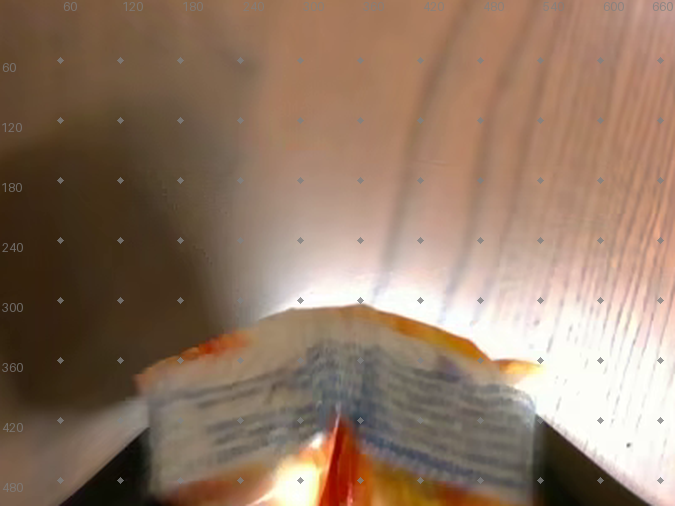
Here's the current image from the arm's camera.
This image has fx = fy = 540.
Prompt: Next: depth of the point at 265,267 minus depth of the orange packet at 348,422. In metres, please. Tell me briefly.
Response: 0.073 m farther.

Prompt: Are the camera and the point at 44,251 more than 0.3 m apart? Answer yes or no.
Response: no

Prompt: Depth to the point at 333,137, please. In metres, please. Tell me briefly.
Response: Roughly 0.147 m.

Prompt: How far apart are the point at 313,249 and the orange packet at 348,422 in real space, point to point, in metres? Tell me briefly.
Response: Approximately 0.082 m.

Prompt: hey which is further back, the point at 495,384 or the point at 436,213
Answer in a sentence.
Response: It's the point at 436,213.

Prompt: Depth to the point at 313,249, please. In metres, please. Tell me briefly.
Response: Looks like 0.149 m.

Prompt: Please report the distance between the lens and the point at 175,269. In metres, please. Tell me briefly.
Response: 0.133 m from the camera.

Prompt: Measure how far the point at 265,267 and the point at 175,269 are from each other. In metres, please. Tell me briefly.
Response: About 0.023 m apart.

